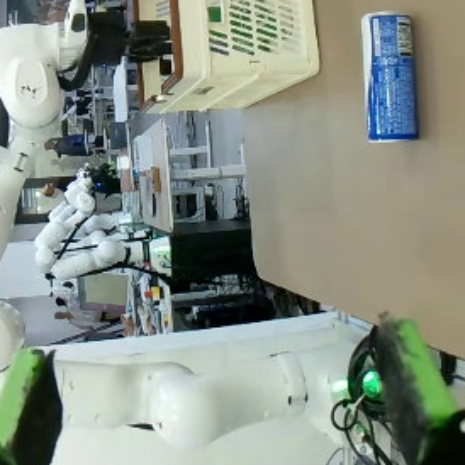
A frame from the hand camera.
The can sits 59.0 cm from the camera.
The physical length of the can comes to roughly 13.0 cm.
